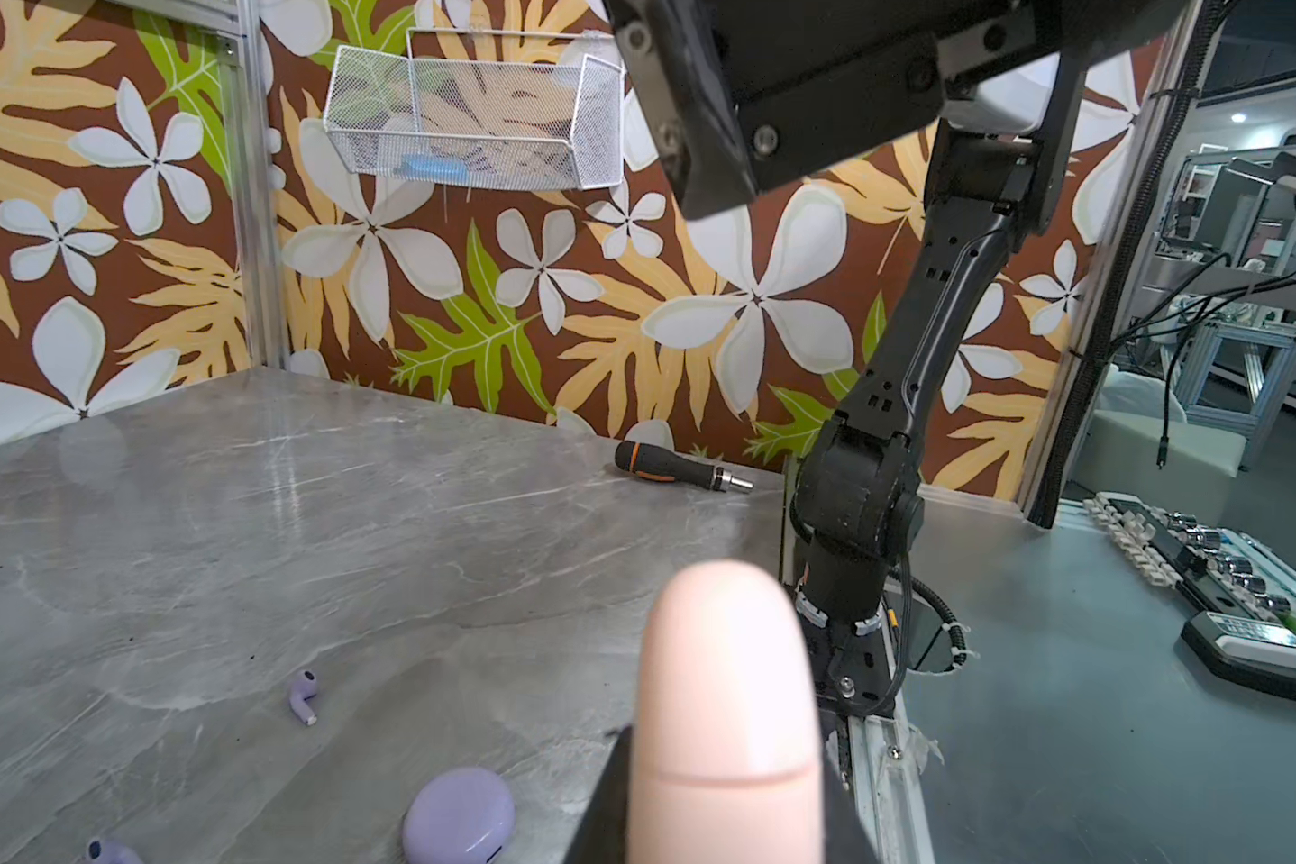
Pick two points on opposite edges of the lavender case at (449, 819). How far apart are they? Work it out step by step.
Real span ≈ 4.7 cm
Opposite edges: (418, 793), (494, 856)
Span in pixels = sqrt((494 - 418)^2 + (856 - 793)^2) = 99 px
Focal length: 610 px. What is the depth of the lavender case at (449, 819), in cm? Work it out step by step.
Depth = focal length * real span / span in pixels = 610 * 4.7 / 99 = 29.0 cm
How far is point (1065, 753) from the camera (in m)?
0.41
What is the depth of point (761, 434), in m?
0.78
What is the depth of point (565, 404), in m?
0.82
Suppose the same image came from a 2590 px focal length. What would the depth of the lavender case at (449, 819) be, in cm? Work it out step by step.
Depth = focal length * real span / span in pixels = 2590 * 4.7 / 99 = 123.0 cm
